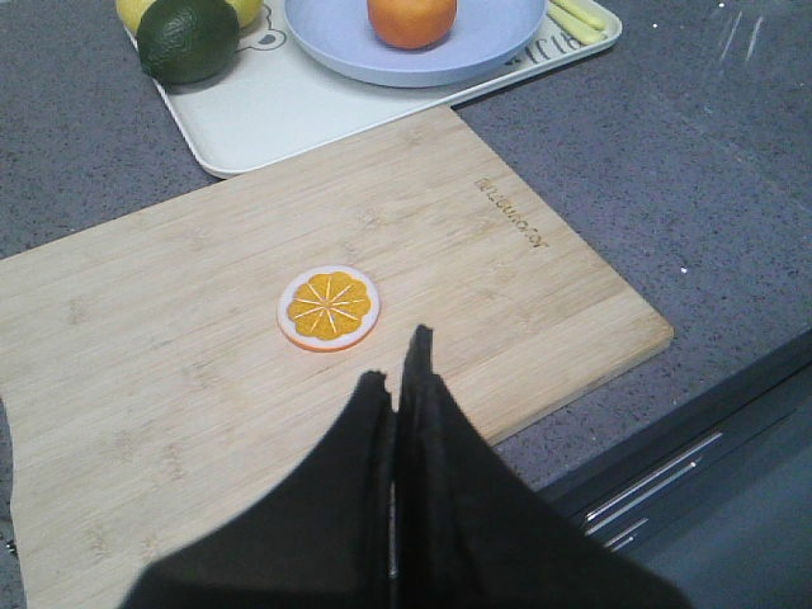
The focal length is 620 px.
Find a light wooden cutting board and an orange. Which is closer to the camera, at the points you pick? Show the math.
Light wooden cutting board: at (161, 402), depth: about 31.5 cm
Orange: at (407, 24), depth: about 49.8 cm
Comparison: 31.5 < 49.8
Closer to the camera: light wooden cutting board
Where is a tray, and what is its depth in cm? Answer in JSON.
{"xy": [277, 107], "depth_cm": 49.3}
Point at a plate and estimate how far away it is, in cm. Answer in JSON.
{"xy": [334, 32], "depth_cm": 56.2}
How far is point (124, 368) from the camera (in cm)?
32.8
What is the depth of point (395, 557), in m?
0.098
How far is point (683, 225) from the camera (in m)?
0.401
